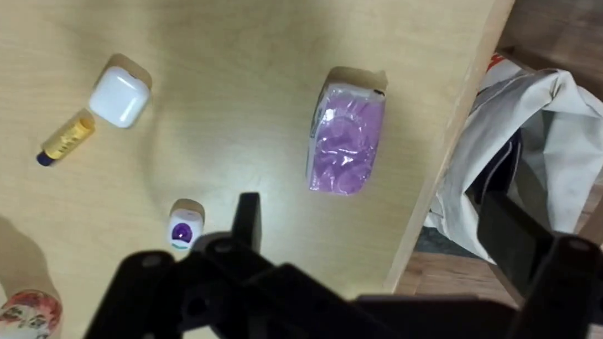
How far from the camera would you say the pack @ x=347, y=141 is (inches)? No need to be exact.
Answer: I'd estimate 16 in.
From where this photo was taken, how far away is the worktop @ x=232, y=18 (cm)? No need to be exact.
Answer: I'd say 37 cm.
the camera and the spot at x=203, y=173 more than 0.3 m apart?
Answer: Yes.
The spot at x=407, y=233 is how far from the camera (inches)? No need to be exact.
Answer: I'd estimate 19 in.
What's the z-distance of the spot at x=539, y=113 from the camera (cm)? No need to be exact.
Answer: Roughly 59 cm from the viewpoint.
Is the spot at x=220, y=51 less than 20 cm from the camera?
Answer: No.
